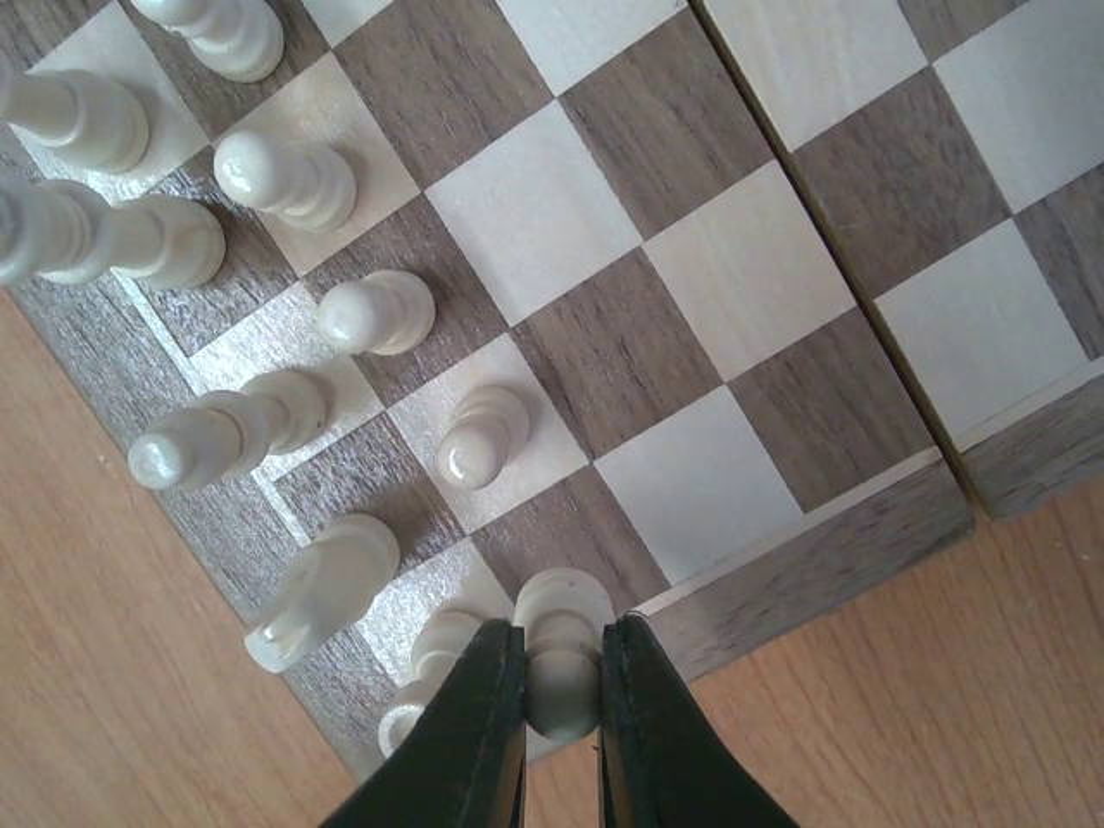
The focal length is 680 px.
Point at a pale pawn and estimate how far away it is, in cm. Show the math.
Location: (297, 181)
Edge pixels: (278, 214), (291, 146)
Apparent size = √((291 − 278)² + (214 − 146)²) = 69 px
Physical size ≈ 1.1 cm
Depth = focal length × physical size / apparent size = 680 × 1.1 / 69 = 10.8 cm
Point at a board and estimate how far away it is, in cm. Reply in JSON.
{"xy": [561, 159], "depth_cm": 12.4}
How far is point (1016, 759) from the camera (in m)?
0.16
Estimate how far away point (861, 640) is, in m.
0.16
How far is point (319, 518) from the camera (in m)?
0.14
